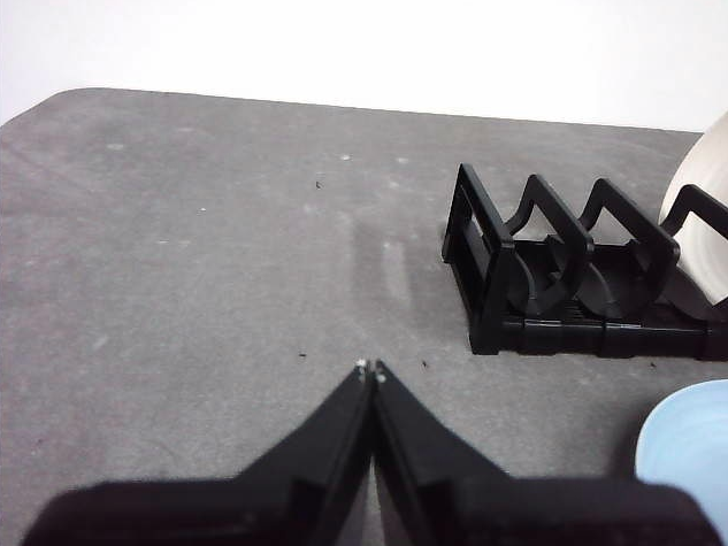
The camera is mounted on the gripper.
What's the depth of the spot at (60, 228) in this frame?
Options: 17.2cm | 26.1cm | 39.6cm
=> 39.6cm
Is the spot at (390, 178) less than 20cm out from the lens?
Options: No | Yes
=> No
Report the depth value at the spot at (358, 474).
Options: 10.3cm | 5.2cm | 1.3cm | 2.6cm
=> 10.3cm
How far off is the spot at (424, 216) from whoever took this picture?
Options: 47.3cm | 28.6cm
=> 47.3cm
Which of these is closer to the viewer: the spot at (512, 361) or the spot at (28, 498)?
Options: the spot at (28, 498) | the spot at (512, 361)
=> the spot at (28, 498)
